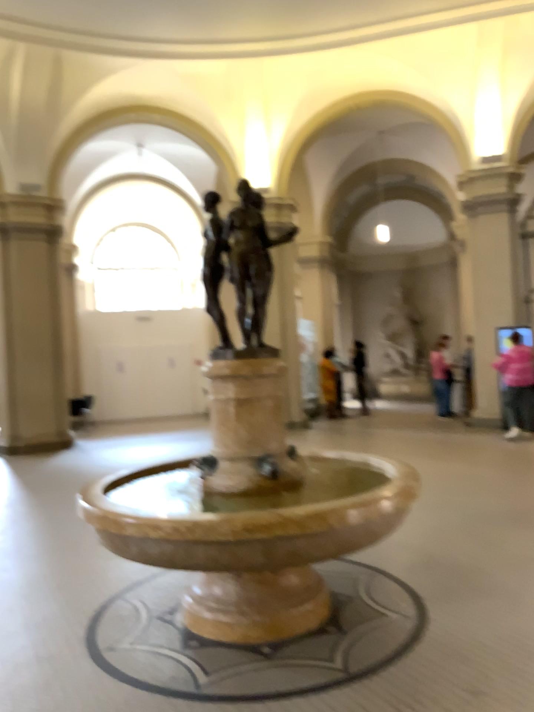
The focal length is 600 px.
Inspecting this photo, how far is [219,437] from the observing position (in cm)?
348

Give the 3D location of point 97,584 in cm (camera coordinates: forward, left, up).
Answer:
(410, 116, -157)

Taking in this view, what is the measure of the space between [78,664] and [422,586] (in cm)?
206

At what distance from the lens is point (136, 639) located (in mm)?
3260

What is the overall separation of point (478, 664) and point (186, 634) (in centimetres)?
150

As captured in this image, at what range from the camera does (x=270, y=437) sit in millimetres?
3475

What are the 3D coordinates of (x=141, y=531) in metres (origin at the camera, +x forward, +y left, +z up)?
(2.79, 0.59, -0.82)

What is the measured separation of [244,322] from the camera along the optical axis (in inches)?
141

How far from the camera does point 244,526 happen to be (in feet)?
8.75

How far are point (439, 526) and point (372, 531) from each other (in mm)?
2263

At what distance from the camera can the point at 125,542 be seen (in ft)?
9.53

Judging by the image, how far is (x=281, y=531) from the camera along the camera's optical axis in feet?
8.82

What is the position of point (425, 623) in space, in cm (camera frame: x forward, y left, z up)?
(325, -85, -145)

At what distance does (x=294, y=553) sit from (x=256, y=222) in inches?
72.3

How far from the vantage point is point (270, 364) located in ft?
11.3

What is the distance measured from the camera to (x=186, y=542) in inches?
107

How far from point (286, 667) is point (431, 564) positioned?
1.59m
